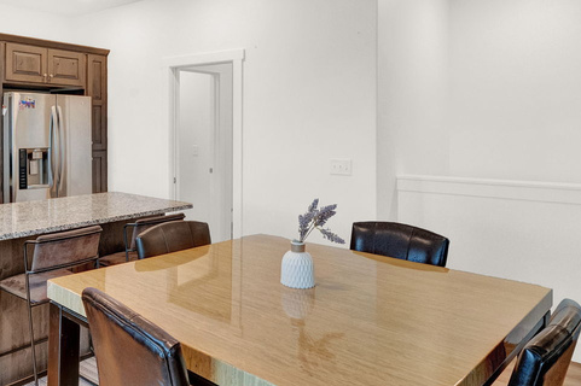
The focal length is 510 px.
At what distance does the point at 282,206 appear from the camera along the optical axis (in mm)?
3979

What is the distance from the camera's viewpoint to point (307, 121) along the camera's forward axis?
150 inches

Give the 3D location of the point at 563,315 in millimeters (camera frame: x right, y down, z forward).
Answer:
(572, 255, 1335)

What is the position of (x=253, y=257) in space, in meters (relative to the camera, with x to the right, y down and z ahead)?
(-0.17, 0.25, 2.09)

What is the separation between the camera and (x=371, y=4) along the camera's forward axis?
348 centimetres

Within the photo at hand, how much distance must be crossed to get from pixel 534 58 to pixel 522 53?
0.09 metres

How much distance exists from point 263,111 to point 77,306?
278 cm

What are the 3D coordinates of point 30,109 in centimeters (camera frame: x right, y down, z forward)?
(-230, -73, 412)

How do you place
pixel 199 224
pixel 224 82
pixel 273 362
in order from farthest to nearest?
pixel 224 82, pixel 199 224, pixel 273 362

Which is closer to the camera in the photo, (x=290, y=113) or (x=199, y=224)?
(x=199, y=224)

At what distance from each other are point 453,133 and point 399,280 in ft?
11.1

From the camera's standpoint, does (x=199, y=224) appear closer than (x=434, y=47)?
Yes

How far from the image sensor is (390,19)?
3.68 m

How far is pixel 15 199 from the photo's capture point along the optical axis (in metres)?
4.05

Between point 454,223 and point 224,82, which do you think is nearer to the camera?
point 454,223

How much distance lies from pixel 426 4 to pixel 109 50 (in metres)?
2.99

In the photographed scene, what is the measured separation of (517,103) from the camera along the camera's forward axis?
4.70m

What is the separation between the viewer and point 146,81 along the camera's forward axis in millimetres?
4674

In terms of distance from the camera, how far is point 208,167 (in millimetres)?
5904

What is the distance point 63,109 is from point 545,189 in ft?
12.5

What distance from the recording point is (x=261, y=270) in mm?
1897

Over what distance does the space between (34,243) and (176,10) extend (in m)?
2.97

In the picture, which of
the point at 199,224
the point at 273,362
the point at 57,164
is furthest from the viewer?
the point at 57,164
